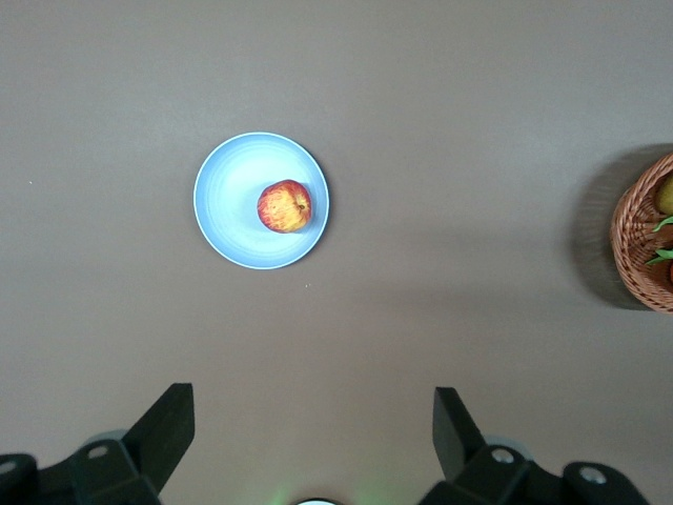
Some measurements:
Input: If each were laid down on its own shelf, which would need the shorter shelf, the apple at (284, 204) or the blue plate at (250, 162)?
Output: The apple
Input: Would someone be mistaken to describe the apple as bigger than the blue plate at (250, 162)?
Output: Yes
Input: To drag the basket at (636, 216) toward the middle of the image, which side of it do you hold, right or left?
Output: Left
